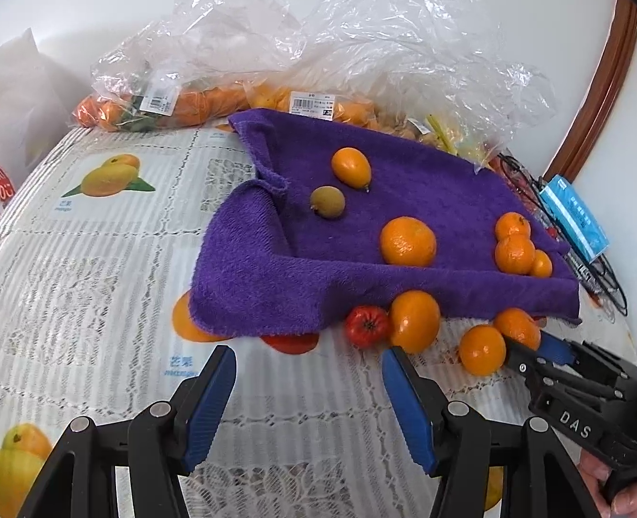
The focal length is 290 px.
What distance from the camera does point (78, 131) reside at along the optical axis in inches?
9.76

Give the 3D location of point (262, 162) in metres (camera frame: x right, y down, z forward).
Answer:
(-0.038, -0.067, 0.194)

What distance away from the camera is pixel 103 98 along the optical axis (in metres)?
0.222

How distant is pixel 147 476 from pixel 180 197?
0.201 meters

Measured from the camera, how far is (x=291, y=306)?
0.482ft

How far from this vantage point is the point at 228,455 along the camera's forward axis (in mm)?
105

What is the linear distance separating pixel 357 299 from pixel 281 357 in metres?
0.051

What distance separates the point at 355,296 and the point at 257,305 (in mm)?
52

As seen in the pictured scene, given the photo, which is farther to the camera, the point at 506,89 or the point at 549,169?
the point at 549,169

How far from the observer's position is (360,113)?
34.5 centimetres

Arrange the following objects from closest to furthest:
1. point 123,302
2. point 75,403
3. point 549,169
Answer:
1. point 75,403
2. point 123,302
3. point 549,169

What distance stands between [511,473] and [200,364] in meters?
0.138

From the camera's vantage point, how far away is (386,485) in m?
0.109

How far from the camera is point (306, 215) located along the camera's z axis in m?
0.221

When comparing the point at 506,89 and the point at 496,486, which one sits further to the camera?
the point at 506,89

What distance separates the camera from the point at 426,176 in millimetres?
338

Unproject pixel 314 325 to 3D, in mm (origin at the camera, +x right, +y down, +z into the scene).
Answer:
(-2, 35, 153)

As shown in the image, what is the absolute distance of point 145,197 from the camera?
0.656 ft

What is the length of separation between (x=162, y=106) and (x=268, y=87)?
12.9 cm

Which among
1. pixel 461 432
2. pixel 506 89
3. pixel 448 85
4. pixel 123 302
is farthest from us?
pixel 448 85

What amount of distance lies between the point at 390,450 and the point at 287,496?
0.188 feet

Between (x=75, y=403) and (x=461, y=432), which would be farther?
(x=75, y=403)

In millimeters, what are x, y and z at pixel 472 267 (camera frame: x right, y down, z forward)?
(138, 6, 239)
